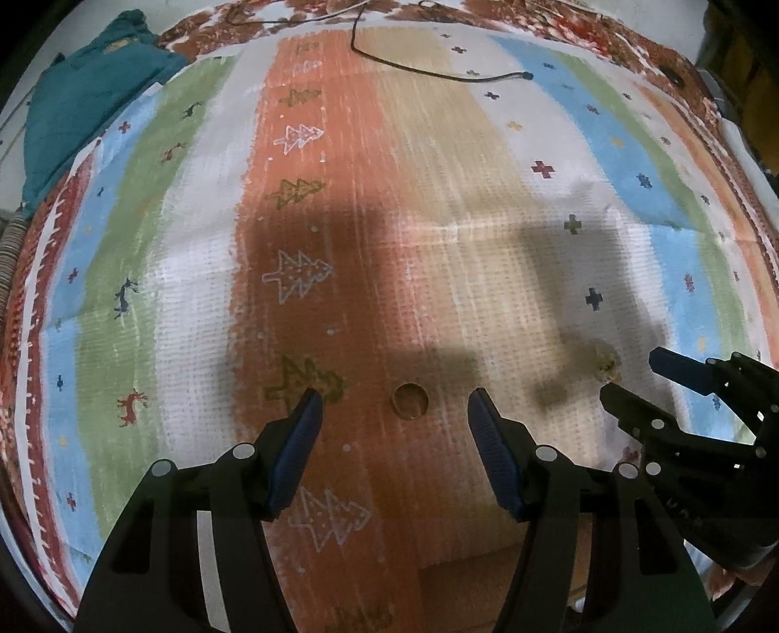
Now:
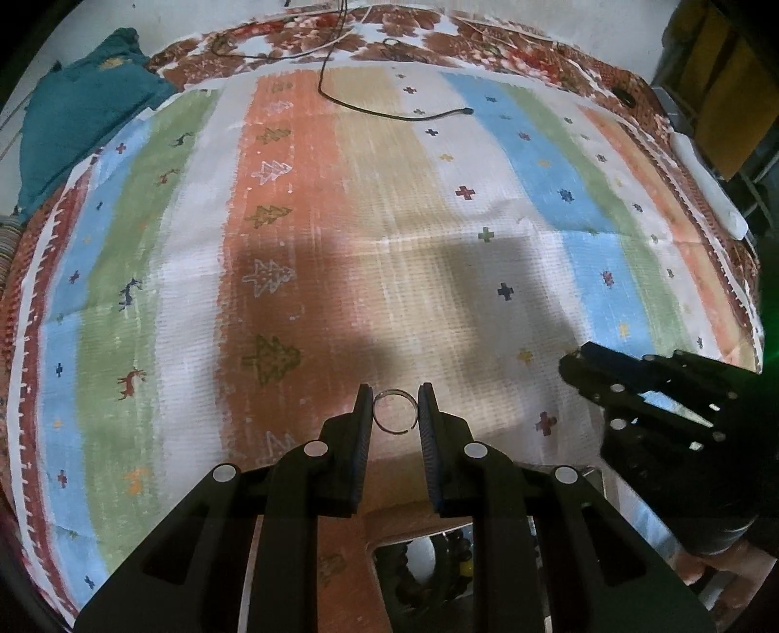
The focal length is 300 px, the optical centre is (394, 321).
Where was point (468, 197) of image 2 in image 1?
[546, 175]
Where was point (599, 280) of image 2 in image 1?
[683, 286]
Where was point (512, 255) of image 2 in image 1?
[601, 252]
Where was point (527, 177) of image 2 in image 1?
[603, 157]
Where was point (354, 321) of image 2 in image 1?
[415, 336]
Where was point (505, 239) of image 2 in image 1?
[593, 232]
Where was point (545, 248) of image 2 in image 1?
[634, 245]
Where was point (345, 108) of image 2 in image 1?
[386, 66]
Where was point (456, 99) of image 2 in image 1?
[512, 62]
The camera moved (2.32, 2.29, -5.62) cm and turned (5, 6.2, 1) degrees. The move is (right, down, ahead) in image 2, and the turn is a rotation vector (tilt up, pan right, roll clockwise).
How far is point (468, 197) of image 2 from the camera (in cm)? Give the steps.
In image 1: (546, 175)
Lens distortion: too large to triangulate
Depth by eye ≈ 27.3 cm
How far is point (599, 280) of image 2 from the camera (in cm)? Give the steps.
In image 1: (683, 286)
Lens distortion: too large to triangulate
Depth by eye ≈ 25.9 cm
